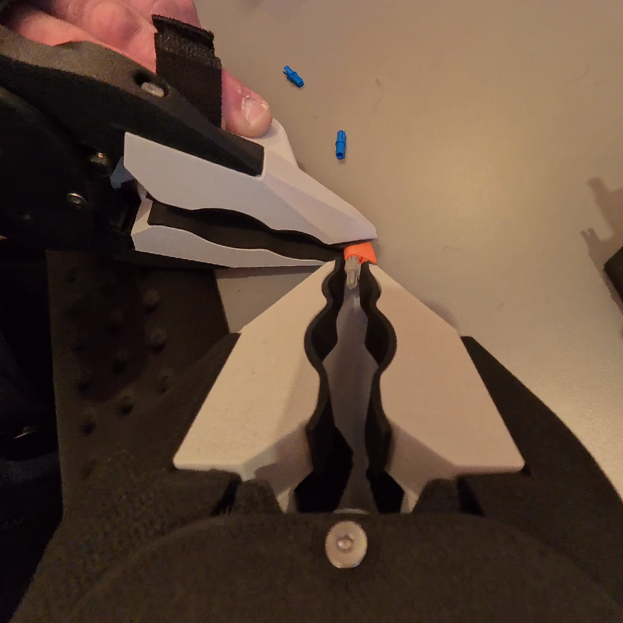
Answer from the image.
1. Could you estimate how far the table @ (501, 103) is from the camera?
[A] 675 millimetres [B] 331 millimetres [C] 1376 millimetres [D] 162 millimetres
[D] 162 millimetres
2. Who's closer to the camera, pixel (25, 193) or pixel (397, 45)?
[A] pixel (397, 45) [B] pixel (25, 193)
[B] pixel (25, 193)
3. Pixel (565, 397) is how far from the camera?
[A] 255 millimetres [B] 63 millimetres [C] 514 millimetres [D] 127 millimetres
[D] 127 millimetres
4. am i right that pixel (413, 473) is further from camera than the blue pin @ (340, 144)
[A] Yes [B] No
[B] No
5. For my depth test, please say which of pixel (53, 116) and pixel (124, 484) is the farther object.
[A] pixel (124, 484) [B] pixel (53, 116)
[B] pixel (53, 116)
6. What's the camera depth reading for pixel (69, 163)?
[A] 176 millimetres [B] 78 millimetres [C] 117 millimetres
[C] 117 millimetres
7. Kindly provide the distance between the table @ (501, 103) and pixel (124, 484).
[A] 333 millimetres [B] 206 millimetres [C] 127 millimetres
[B] 206 millimetres
